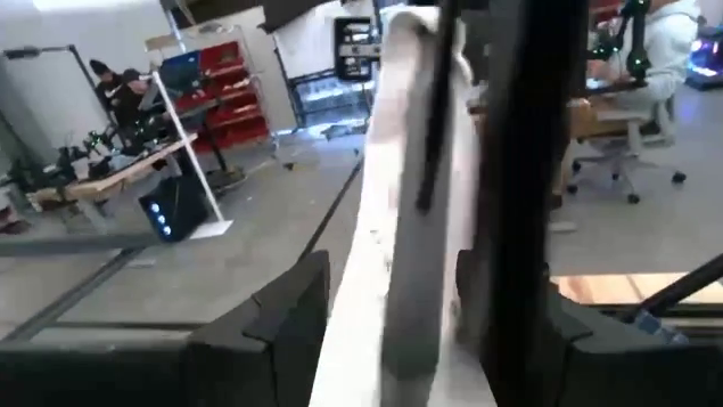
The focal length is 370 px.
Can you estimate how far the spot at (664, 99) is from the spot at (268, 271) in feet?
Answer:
9.1
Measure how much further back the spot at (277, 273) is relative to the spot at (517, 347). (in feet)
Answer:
8.6
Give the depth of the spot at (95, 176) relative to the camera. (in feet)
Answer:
9.9
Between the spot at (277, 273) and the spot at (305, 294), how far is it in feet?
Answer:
9.0
